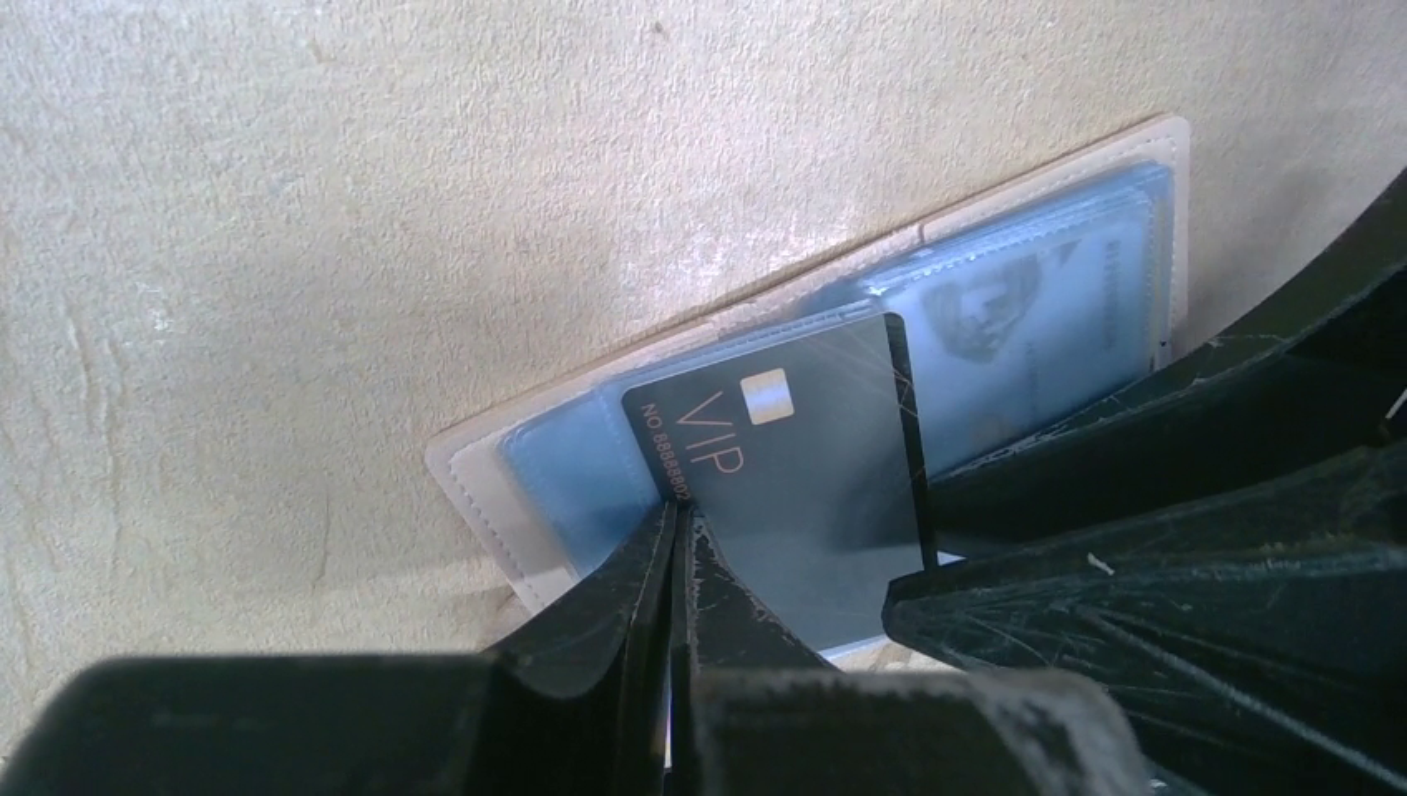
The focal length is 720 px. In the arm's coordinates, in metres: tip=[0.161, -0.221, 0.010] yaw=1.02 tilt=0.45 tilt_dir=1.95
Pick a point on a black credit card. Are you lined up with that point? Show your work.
Black credit card: at (778, 430)
Going straight down, the gripper lands at: (669, 505)
Gap right in the image ≈ 0.020 m
Gap up in the image ≈ 0.021 m
Image right, in the arm's axes = (cos(yaw), sin(yaw)) = (cos(1.02), sin(1.02)) = (0.523, 0.852)
Image up, in the arm's axes = (-sin(yaw), cos(yaw)) = (-0.852, 0.523)
Move = gap right × image right + gap up × image up = 0.020 × (0.523, 0.852) + 0.021 × (-0.852, 0.523) = (-0.007, 0.028) m
Target = tip + move = (0.161, -0.221) + (-0.007, 0.028) = (0.154, -0.193) m
Length of the move = √((-0.007)² + 0.028²) = 0.029 m
Lined up (within 0.02 m)? 0.029 ≥ 0.02, so no
